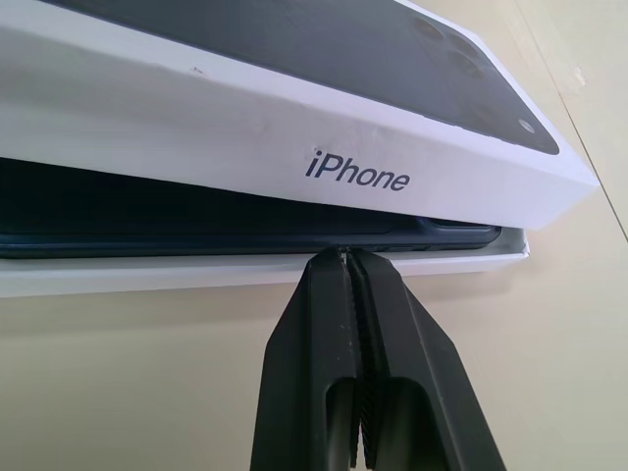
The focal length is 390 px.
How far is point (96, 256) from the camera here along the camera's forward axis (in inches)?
3.22

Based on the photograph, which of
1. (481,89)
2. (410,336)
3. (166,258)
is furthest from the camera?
(481,89)

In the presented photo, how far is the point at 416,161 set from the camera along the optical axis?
0.292 ft

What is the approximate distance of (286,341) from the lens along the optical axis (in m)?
0.065

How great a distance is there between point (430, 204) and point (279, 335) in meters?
0.057

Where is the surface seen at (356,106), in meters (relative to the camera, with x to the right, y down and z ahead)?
(0.010, -0.026, 0.079)

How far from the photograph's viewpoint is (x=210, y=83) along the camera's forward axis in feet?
0.209

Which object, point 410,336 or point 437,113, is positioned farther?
point 437,113

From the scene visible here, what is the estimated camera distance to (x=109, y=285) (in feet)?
0.273

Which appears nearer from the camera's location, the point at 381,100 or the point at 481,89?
the point at 381,100

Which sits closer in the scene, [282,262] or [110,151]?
[110,151]

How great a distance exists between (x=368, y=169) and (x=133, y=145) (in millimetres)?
48

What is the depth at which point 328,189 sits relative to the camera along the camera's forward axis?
8.8cm

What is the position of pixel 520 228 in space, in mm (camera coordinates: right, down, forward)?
(76, -2, 137)

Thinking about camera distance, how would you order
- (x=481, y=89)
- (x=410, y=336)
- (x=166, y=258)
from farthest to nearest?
(x=481, y=89) > (x=166, y=258) > (x=410, y=336)

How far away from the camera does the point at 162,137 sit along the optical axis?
6.8 cm

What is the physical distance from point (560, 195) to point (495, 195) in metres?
0.031

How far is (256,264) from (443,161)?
5.1 centimetres

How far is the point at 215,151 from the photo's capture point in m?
0.072

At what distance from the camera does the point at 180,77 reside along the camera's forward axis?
0.062 m

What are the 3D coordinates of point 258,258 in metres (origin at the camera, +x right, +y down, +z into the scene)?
(-0.012, 0.006, 0.095)

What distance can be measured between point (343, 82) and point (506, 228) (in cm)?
9.0
